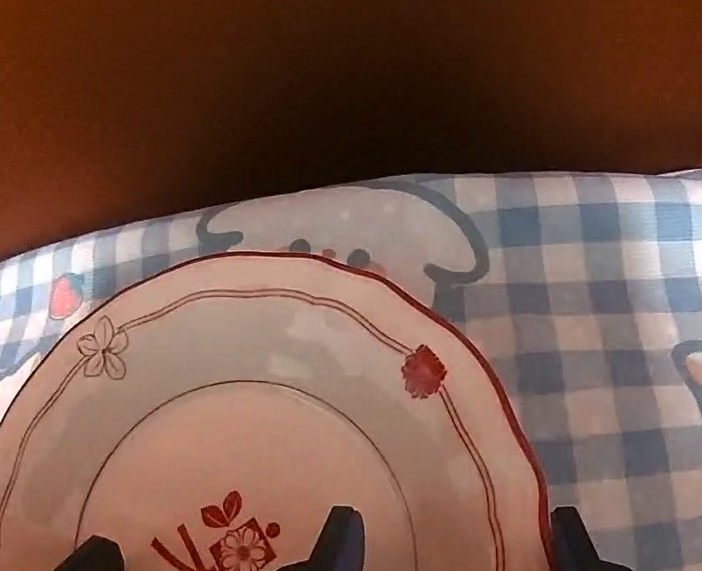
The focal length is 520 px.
**Of the two, the spot at pixel 434,62 and the spot at pixel 33,446, which one is farther back?
(A) the spot at pixel 33,446 (B) the spot at pixel 434,62**
B

**Of the two, the spot at pixel 263,520 and the spot at pixel 355,551, which one is farther back?
(A) the spot at pixel 263,520 (B) the spot at pixel 355,551**
A

**Of the two, the spot at pixel 446,451 and the spot at pixel 172,214, which one is farther back?
(A) the spot at pixel 172,214 (B) the spot at pixel 446,451**
A

**Find the distance between the spot at pixel 473,262 and the camera.
(A) 179 mm (B) 359 mm**
A

**what is distance between the spot at pixel 473,262 and the spot at pixel 446,451
(A) 132 mm (B) 31 mm (C) 81 mm (D) 50 mm**
C

